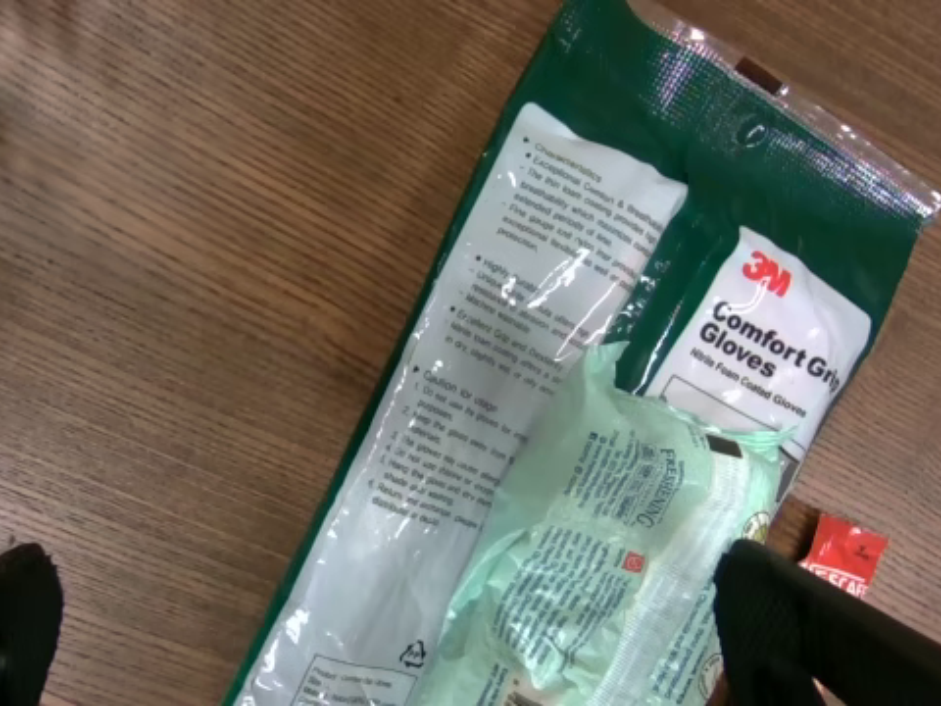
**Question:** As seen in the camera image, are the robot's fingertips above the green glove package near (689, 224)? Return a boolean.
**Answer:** False.

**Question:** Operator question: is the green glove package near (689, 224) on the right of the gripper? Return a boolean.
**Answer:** true

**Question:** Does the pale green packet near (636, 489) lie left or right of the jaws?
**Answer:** The pale green packet near (636, 489)? right.

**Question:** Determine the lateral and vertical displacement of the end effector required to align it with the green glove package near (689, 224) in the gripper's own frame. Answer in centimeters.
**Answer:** Move 8.5 centimeters right and 2.6 centimeters up.

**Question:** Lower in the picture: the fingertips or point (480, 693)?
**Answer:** Point (480, 693) is lower in the picture.

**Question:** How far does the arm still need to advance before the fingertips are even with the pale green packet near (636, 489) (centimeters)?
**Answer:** 5.1 centimeters forward.

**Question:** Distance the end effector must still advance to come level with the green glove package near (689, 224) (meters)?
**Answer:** 0.107 meters in the pointing direction.

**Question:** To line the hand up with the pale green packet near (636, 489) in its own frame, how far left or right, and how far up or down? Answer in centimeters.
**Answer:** Move the gripper 5.8 centimeters right and 2.3 centimeters down.

